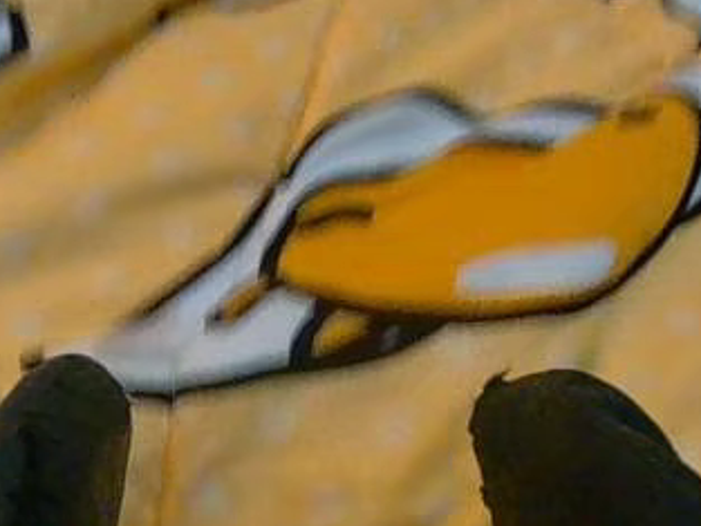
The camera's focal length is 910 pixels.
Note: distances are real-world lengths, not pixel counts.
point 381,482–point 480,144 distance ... 13.5 cm.
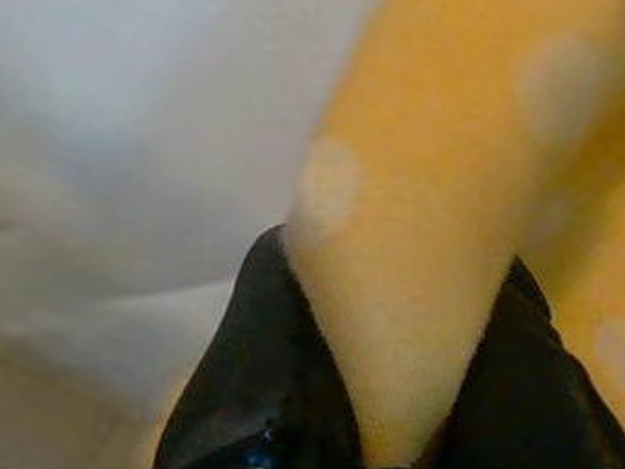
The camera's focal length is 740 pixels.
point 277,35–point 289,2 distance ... 0.9 cm.
